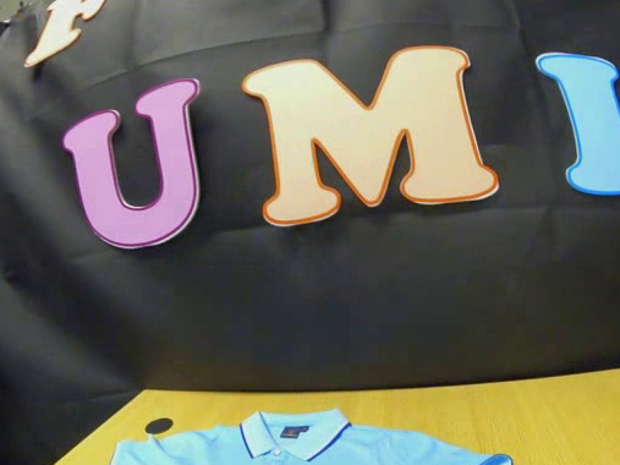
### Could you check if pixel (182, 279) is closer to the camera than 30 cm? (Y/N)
N

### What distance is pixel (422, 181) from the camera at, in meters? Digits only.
0.578

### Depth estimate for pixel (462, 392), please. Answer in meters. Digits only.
0.539

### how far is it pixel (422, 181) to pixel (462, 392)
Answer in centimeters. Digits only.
38.2

